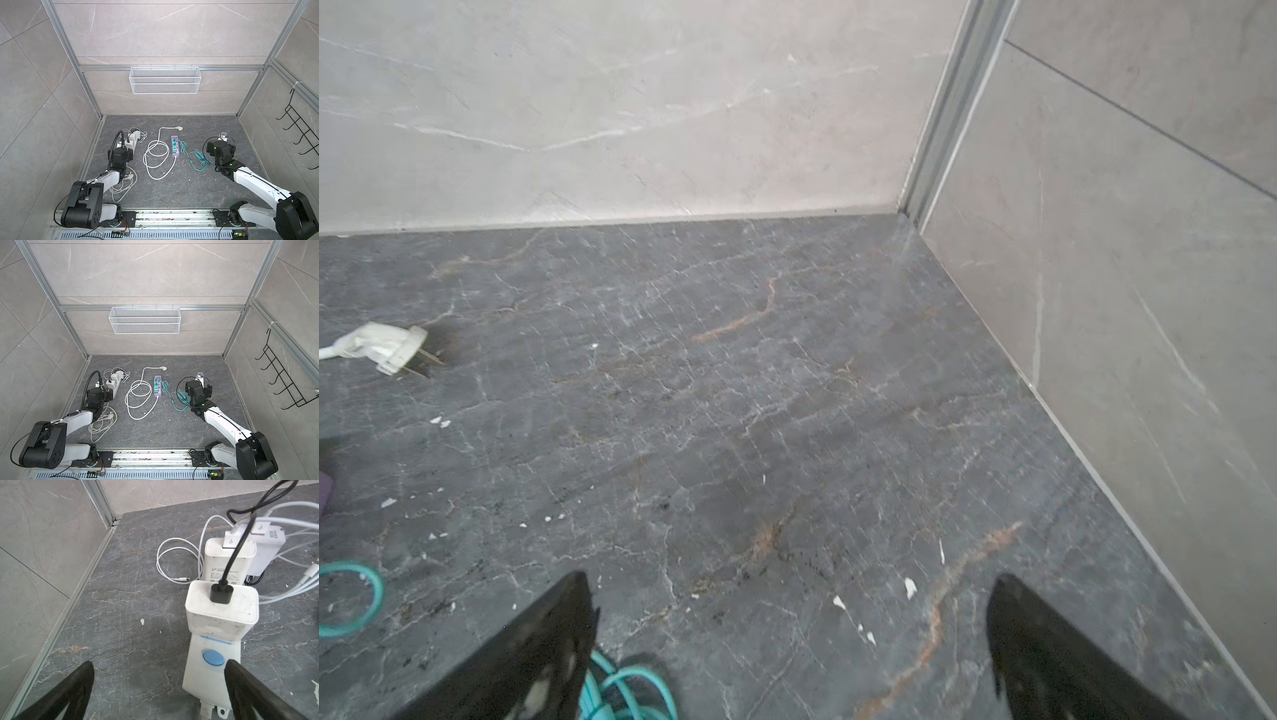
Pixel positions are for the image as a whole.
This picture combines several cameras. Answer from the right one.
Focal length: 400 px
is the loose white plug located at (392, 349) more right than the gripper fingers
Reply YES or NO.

NO.

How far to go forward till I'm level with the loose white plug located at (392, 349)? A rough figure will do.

0.18 m.

